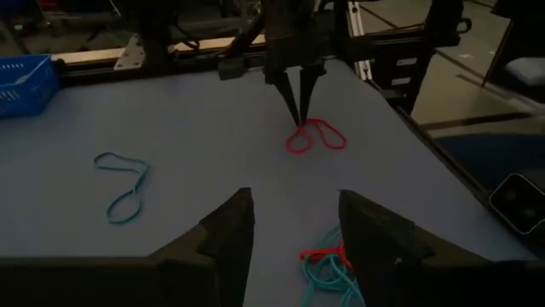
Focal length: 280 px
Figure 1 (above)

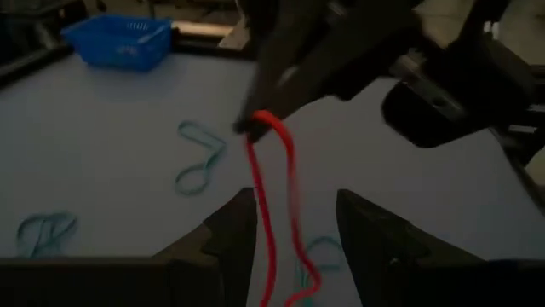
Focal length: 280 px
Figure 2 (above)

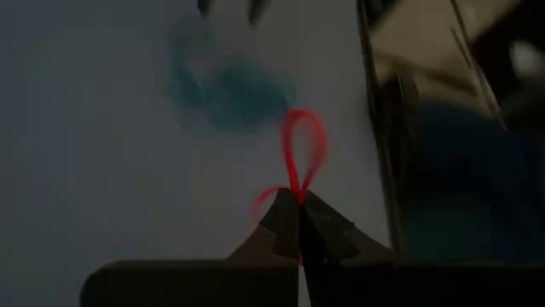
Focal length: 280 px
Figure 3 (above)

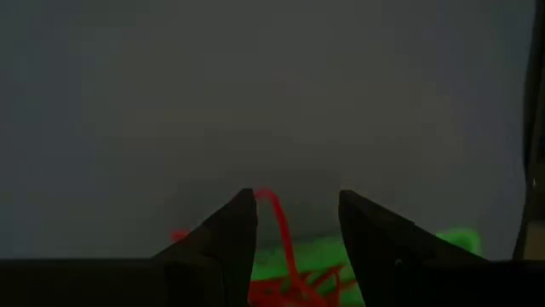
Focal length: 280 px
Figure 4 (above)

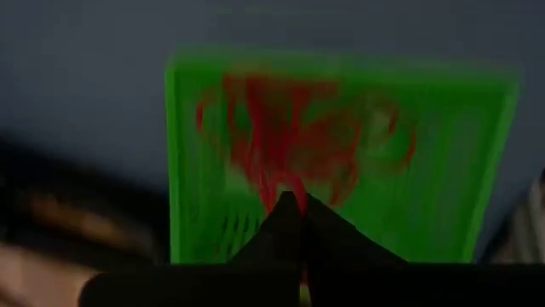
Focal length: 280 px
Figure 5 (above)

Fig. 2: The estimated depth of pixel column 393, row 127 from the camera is 6.3 in.
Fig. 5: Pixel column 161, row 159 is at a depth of 7.9 in.
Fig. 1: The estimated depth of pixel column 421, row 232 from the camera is 2.8 in.
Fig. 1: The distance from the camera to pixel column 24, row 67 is 18.7 in.
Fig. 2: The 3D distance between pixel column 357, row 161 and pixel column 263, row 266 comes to 6.7 in.
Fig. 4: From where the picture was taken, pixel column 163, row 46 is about 6.3 in away.
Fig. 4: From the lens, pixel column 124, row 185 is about 6.4 in away.
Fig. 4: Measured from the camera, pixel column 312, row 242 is 7.1 in away.
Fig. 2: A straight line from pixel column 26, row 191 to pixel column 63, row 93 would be 8.2 in long.
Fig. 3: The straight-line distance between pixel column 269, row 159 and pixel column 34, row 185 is 7.4 in.
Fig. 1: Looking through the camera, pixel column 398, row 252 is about 2.6 in away.
